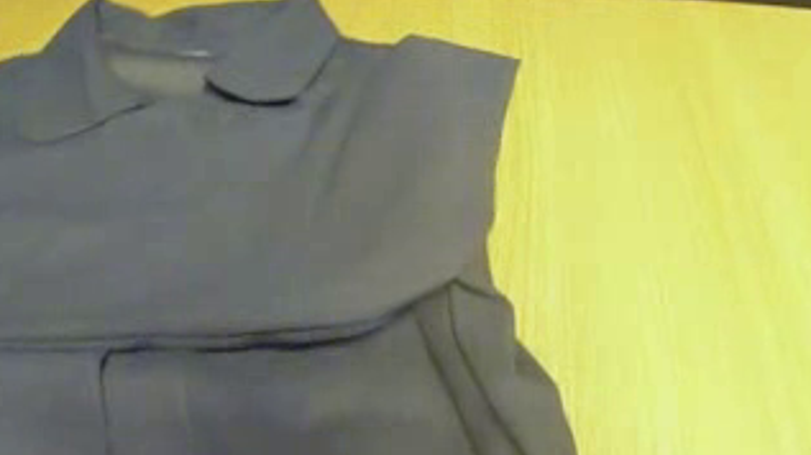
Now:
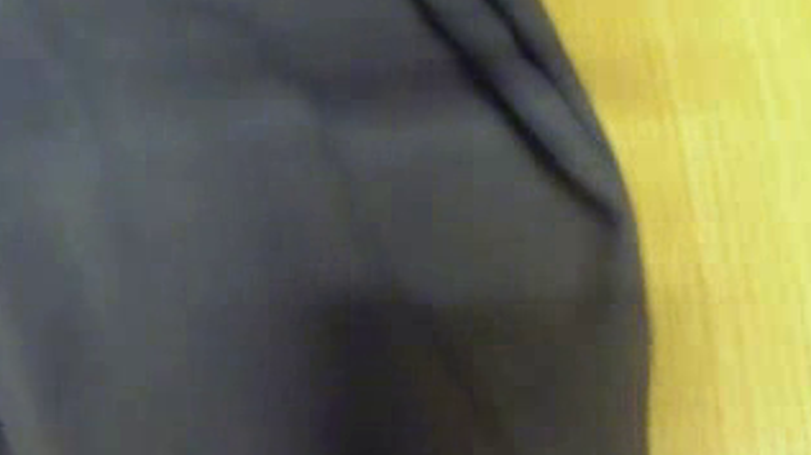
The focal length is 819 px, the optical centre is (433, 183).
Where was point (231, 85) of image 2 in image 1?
out of view
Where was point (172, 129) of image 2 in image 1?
out of view
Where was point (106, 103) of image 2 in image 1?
out of view
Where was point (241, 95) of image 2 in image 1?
out of view
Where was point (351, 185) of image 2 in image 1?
out of view
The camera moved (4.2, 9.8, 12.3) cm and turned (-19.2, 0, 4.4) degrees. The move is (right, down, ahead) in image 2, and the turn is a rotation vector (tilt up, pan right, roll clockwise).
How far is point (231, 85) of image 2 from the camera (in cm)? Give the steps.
In image 1: out of view, so can't triangulate
Estimated depth ≈ 19.3 cm
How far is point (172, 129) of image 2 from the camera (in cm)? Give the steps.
In image 1: out of view, so can't triangulate
Estimated depth ≈ 18.6 cm
